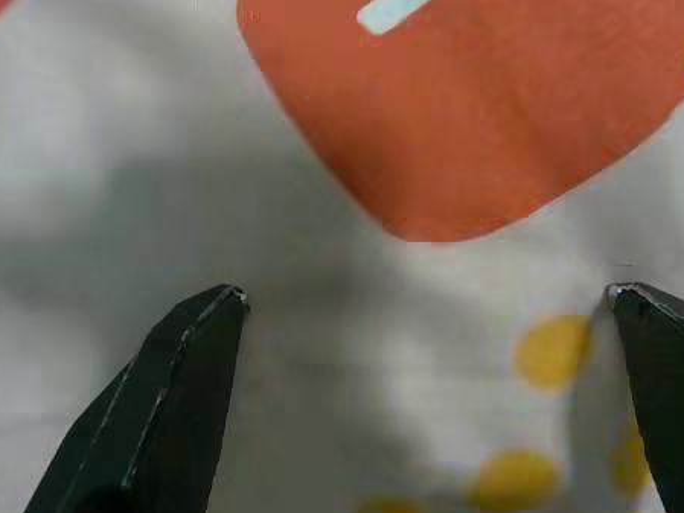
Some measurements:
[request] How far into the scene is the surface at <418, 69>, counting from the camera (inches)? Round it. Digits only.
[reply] 4
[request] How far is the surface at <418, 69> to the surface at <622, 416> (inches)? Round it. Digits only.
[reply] 3
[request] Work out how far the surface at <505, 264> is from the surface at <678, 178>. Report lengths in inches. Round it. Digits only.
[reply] 1
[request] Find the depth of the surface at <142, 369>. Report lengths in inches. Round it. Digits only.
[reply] 3
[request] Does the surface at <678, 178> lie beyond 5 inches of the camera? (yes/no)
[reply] no
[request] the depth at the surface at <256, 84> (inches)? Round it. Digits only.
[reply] 4
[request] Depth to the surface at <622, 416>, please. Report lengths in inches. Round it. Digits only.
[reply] 4
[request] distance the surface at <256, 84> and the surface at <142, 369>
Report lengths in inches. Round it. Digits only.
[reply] 2
